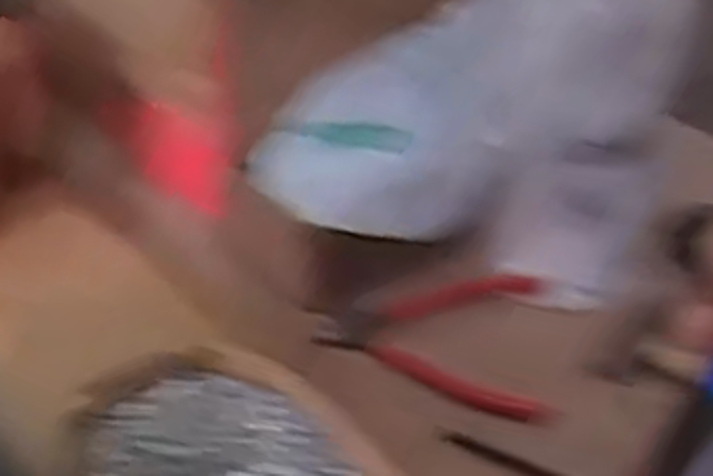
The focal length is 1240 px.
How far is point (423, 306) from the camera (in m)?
0.717
